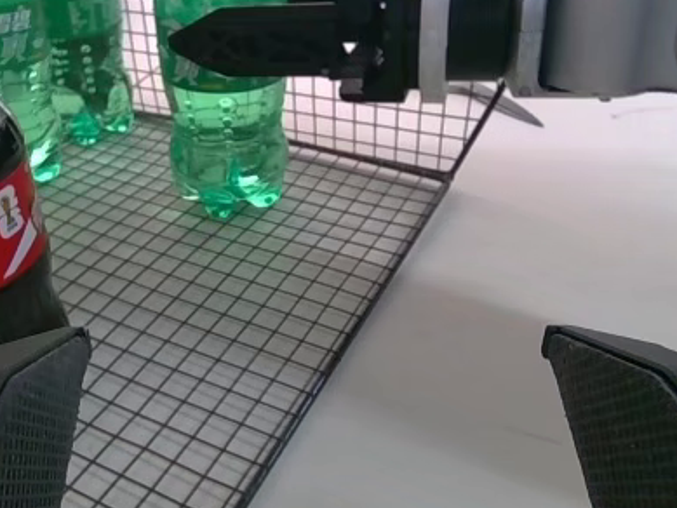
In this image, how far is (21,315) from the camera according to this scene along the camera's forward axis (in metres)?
0.21

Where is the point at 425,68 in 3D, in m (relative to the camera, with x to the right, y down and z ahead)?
(0.034, -0.074, 0.282)

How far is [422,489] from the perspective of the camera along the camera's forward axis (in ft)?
0.77

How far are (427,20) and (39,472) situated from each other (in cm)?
23.7

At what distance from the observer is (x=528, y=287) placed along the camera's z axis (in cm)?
33.3

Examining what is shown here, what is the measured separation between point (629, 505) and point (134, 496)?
175mm

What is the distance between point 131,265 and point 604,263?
0.23 meters

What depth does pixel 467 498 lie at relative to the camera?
232 mm

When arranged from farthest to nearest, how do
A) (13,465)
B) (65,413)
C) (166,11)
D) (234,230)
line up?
(234,230), (166,11), (65,413), (13,465)

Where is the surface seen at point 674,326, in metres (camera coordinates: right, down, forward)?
(0.146, 0.032, 0.319)

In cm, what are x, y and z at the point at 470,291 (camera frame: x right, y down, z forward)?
(6.0, 1.8, 32.8)

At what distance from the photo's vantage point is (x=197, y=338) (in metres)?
0.29

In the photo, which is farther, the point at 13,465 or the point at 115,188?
the point at 115,188

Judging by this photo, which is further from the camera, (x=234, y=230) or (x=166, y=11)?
(x=234, y=230)

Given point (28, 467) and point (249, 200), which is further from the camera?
point (249, 200)

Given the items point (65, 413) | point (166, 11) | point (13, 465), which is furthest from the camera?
point (166, 11)

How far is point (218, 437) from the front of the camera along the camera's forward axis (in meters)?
0.24

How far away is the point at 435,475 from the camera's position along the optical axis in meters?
0.24

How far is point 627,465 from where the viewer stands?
0.279 ft

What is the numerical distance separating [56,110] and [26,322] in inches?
7.90

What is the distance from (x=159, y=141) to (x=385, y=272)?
19.5 cm

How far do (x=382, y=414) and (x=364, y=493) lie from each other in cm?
3.7

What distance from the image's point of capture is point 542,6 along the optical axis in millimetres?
271
